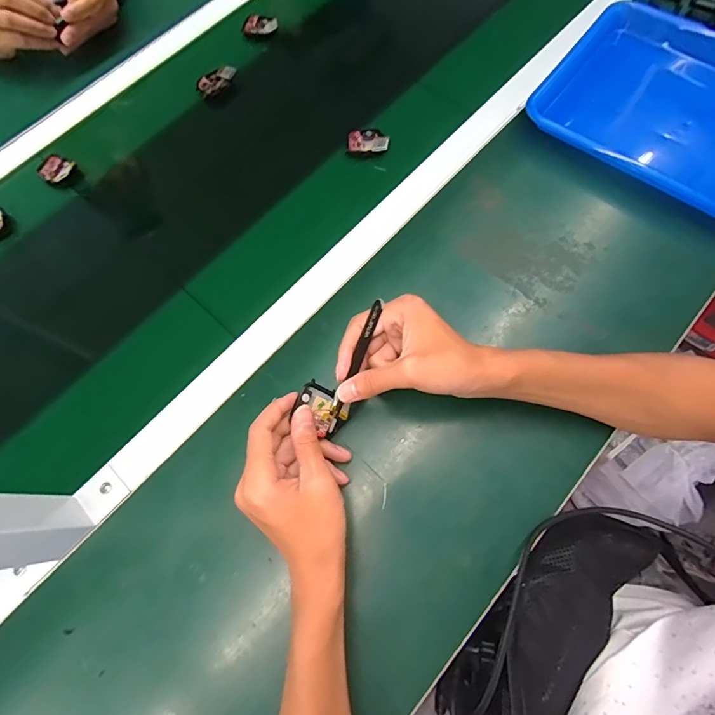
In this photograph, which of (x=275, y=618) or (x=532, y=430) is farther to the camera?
(x=532, y=430)

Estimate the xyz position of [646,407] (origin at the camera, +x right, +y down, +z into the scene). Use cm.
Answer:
(24.3, 4.2, 34.7)

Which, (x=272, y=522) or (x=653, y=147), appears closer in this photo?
(x=272, y=522)

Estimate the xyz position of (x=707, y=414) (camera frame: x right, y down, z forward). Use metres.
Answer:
(0.287, 0.047, 0.338)

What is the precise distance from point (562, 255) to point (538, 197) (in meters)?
0.09

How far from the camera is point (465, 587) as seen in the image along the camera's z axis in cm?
35.0

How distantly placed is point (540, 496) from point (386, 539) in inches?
5.74

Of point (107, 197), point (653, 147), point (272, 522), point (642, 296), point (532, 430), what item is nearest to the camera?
point (272, 522)

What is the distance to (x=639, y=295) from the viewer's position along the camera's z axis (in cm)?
43.1

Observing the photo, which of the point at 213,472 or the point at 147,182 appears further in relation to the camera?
the point at 147,182

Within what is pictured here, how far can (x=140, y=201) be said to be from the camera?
1111 mm

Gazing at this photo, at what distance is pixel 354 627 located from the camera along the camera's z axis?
339mm

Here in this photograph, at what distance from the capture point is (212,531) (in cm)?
37.2

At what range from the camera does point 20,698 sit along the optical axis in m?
0.34

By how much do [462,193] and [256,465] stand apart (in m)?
0.38

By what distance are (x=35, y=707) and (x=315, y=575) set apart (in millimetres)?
265

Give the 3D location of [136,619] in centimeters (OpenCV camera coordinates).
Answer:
(-18.9, 22.5, 35.4)

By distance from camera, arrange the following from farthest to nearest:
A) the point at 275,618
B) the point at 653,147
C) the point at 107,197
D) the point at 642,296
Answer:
the point at 107,197 → the point at 653,147 → the point at 642,296 → the point at 275,618

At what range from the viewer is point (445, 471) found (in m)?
0.38

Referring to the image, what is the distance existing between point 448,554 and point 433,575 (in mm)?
22

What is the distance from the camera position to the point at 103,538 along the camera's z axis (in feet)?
1.24

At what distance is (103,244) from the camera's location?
108.4cm

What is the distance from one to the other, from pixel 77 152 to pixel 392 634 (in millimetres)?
1178
